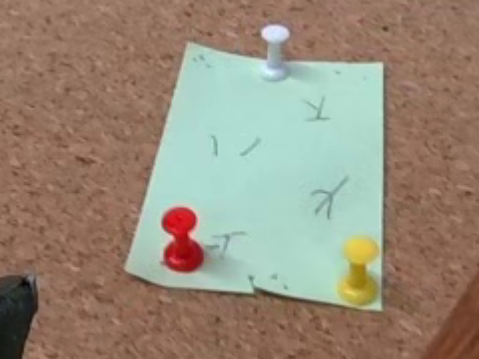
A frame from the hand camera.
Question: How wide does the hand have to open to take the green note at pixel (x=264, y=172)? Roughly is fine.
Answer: 5 centimeters.

